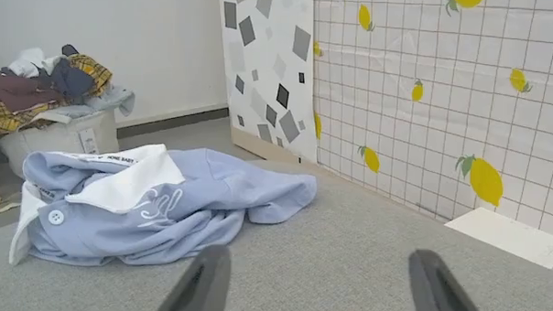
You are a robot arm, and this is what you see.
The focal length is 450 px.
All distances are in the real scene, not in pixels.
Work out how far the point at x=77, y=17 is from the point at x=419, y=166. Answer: 134.3 centimetres
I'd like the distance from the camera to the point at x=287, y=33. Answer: 130.4 centimetres
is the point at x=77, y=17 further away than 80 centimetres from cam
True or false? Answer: True
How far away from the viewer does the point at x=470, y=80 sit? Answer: 86.1 centimetres
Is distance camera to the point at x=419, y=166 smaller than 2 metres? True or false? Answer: True
